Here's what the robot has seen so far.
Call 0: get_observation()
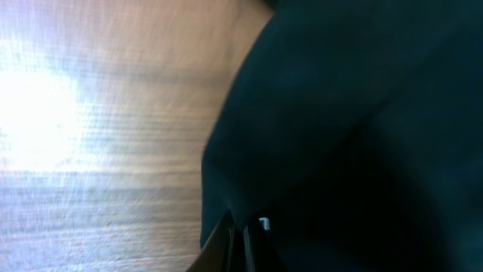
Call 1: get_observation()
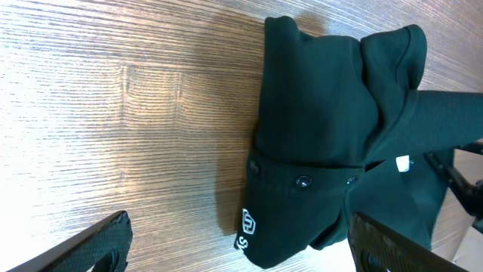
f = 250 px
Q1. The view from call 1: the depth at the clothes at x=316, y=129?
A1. That's 6.7 inches.

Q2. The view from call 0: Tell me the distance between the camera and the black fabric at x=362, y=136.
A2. It's roughly 4.6 inches from the lens.

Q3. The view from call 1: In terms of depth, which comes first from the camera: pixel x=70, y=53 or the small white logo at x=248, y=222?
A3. Pixel x=70, y=53 is in front.

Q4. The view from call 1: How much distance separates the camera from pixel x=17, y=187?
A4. It's 5.8 inches away.

